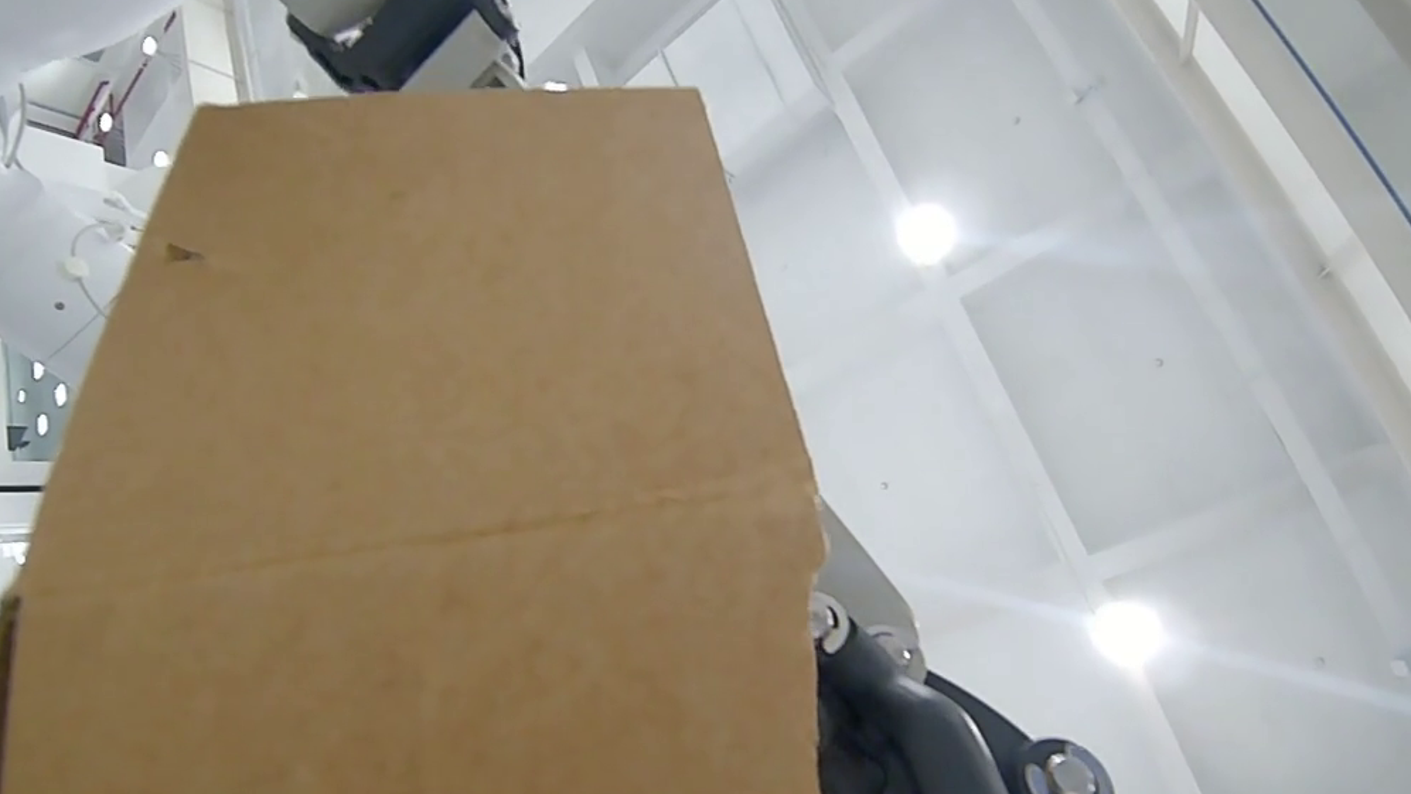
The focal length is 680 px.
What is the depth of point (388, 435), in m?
0.068
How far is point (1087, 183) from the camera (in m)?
4.539
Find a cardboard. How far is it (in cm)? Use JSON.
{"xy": [412, 661], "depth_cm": 5.8}
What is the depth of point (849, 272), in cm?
538.0
